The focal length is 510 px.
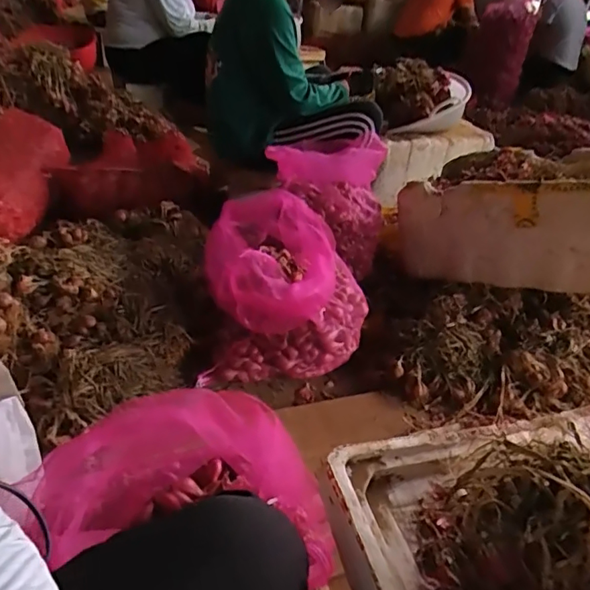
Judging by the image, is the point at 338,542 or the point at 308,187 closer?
the point at 338,542

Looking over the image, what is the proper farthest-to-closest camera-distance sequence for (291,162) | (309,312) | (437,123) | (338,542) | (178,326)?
1. (437,123)
2. (291,162)
3. (178,326)
4. (309,312)
5. (338,542)

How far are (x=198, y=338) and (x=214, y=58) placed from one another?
948mm

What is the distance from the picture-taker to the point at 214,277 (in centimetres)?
107.8

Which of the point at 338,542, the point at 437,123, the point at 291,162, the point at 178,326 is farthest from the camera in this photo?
the point at 437,123

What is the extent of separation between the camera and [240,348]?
3.667ft

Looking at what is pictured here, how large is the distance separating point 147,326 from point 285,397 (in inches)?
13.28

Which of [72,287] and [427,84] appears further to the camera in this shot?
[427,84]

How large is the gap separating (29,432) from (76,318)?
1.090 ft

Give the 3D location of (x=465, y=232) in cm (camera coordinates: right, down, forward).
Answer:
(43.6, -16.0, 131.1)

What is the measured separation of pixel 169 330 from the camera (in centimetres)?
112.9

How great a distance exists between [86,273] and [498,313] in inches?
39.88

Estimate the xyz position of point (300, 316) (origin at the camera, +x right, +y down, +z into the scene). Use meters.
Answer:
(0.012, 0.043, 1.045)

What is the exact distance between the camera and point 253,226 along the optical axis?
1.207 metres

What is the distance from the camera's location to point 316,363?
1.125 metres

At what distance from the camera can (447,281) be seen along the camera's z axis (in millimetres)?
1364

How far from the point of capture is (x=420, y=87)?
1946mm

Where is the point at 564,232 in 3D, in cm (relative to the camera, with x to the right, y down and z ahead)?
(64.2, -14.8, 121.9)

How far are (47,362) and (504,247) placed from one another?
42.63 inches

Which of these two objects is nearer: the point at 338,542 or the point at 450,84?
the point at 338,542

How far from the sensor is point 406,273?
141.4 centimetres

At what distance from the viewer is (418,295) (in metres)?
1.329

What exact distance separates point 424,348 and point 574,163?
0.685 meters
